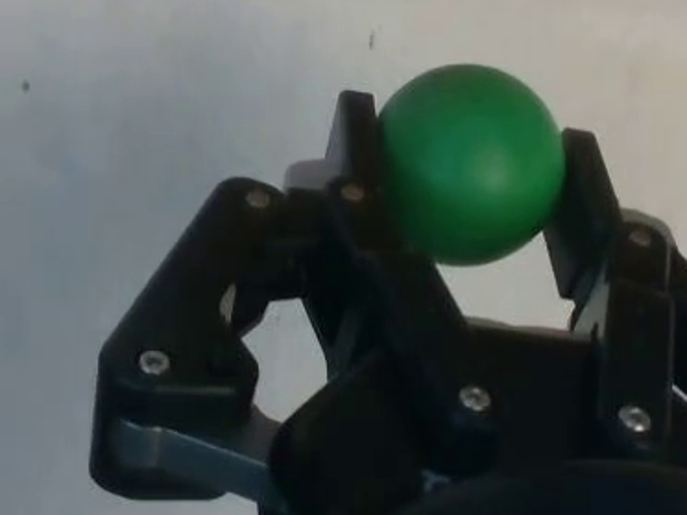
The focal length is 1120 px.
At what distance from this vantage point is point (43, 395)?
1.420 feet

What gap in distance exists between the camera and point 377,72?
380 mm

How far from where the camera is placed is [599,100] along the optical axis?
39.4cm

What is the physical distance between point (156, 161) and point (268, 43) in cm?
5.7

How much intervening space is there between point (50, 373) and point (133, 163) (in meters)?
0.095

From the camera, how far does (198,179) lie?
1.292 feet

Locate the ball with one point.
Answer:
(473,168)

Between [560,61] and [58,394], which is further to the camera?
[58,394]

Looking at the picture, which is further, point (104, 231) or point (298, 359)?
point (298, 359)

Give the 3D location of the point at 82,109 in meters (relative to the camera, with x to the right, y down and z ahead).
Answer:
(-0.087, -0.049, 0.377)

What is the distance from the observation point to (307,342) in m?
0.433

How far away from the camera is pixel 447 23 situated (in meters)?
0.374

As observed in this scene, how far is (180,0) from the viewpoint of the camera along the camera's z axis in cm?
36.3

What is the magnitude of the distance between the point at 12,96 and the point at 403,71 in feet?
0.425

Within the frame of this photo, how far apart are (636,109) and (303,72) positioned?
4.61 inches

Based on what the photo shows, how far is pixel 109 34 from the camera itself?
36.6 centimetres

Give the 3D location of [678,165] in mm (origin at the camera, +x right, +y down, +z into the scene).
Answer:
(121, -33, 411)

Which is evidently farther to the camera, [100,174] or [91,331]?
[91,331]
